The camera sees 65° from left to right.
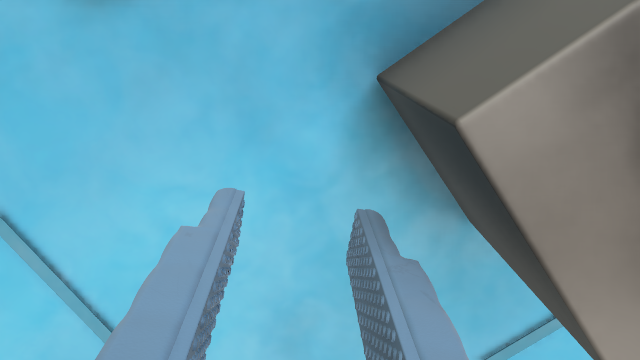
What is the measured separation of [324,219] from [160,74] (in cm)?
11.6

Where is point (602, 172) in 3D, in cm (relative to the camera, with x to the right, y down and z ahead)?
(7.4, -0.2, 13.1)

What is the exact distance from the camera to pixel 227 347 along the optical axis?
302 millimetres

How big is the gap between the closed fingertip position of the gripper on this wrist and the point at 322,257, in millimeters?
86

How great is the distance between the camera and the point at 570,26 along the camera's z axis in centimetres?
13.3

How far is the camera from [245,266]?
0.288 meters

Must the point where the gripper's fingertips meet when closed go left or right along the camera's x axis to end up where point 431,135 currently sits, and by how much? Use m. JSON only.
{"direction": "right", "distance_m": 0.051}

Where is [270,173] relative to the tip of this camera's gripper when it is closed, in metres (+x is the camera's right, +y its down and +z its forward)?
(-0.017, -0.023, 0.066)

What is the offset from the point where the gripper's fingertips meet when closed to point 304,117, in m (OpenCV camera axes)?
(0.001, -0.052, 0.058)

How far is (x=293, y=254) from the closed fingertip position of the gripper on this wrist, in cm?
8.3

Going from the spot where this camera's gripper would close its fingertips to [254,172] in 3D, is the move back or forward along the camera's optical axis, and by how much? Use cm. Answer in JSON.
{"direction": "forward", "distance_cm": 6.5}

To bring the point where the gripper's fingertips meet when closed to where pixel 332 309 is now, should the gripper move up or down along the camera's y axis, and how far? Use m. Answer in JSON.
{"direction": "down", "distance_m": 0.058}

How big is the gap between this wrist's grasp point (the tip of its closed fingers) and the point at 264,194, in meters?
0.073

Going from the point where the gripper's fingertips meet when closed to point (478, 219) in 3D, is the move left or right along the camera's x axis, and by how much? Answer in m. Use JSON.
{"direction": "right", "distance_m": 0.081}

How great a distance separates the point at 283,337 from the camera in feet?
0.991

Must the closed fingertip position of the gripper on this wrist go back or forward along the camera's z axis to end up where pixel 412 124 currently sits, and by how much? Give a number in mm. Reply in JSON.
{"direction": "forward", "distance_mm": 24}

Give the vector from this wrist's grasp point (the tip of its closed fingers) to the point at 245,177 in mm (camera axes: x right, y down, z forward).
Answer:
(-31, -20, 66)

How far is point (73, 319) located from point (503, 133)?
0.269 m

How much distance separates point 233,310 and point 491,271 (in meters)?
0.153

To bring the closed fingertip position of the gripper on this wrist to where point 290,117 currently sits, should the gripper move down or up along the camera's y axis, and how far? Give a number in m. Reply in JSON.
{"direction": "up", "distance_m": 0.052}
